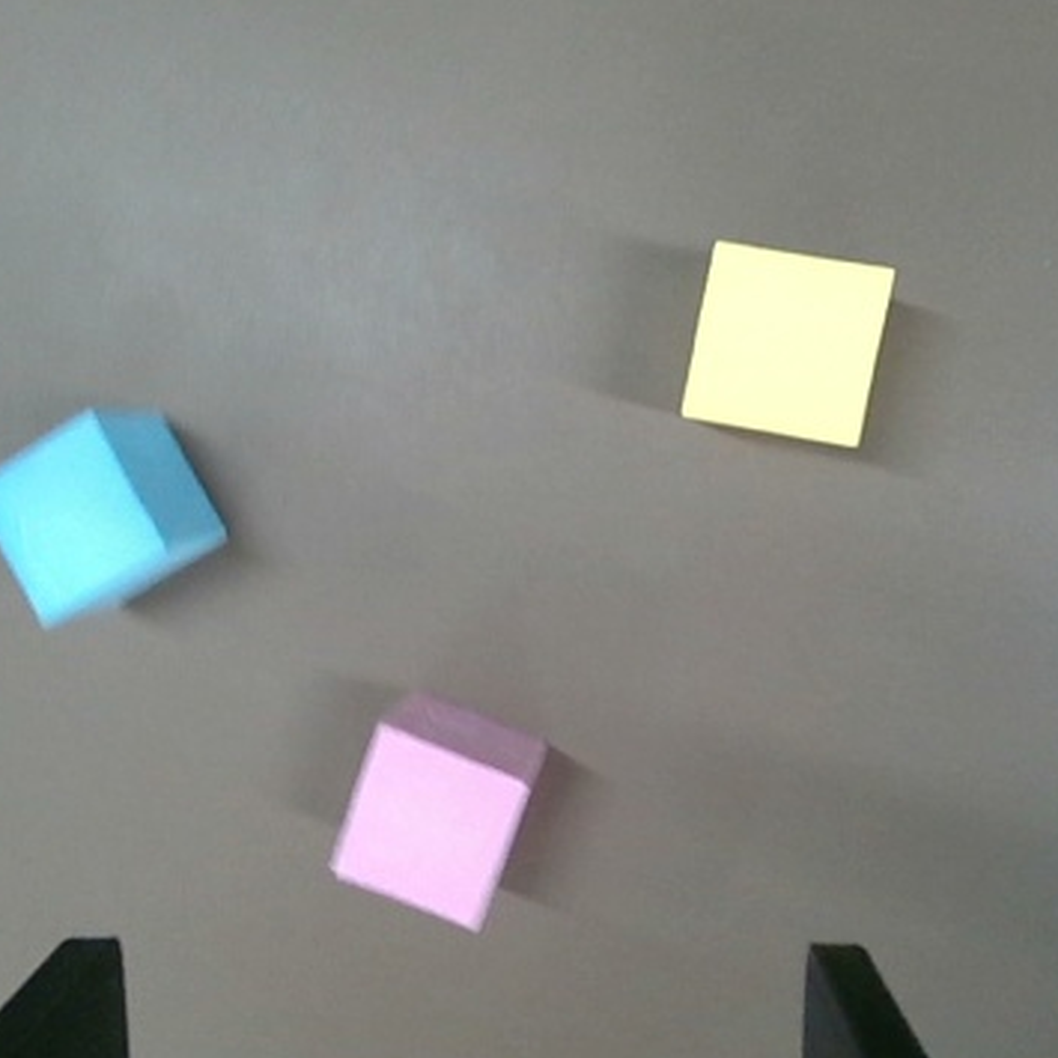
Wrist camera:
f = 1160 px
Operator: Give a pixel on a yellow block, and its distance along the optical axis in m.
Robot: [788, 341], 0.391 metres
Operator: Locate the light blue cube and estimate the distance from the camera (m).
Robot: [102, 511], 0.434 metres
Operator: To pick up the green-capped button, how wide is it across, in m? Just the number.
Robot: No green-capped button visible.
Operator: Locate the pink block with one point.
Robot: [433, 806]
